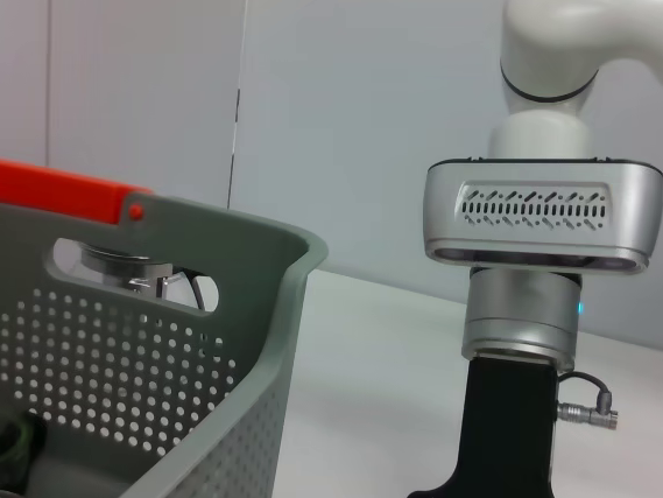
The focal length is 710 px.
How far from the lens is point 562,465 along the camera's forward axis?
55.3 cm

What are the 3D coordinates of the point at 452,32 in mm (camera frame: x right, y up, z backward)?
(137, 245, -813)

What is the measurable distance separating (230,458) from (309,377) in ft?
1.156

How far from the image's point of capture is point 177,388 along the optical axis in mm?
415

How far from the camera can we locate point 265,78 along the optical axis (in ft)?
2.949

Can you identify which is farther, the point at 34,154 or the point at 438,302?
the point at 438,302

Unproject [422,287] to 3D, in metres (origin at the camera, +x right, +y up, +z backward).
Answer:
(0.115, -0.049, -0.895)

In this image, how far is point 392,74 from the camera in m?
0.846

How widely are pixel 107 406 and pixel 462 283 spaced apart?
0.537 metres

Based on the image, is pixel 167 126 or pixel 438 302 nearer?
pixel 167 126

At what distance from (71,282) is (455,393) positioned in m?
0.359

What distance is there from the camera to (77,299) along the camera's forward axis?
42.4 centimetres

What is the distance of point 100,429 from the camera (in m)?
0.438

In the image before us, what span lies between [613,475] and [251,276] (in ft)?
1.145

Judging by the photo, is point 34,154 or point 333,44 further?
point 333,44

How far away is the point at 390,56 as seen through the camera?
2.761ft

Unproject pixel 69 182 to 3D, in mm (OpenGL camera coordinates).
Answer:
(-151, 38, -410)

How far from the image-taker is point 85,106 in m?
0.613

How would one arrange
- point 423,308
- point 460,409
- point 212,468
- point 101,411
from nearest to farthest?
point 212,468 → point 101,411 → point 460,409 → point 423,308

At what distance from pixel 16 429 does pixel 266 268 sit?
7.17 inches

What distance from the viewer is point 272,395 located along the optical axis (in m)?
0.320

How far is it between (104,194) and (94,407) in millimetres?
133

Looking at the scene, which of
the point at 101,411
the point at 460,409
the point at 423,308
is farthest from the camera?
the point at 423,308
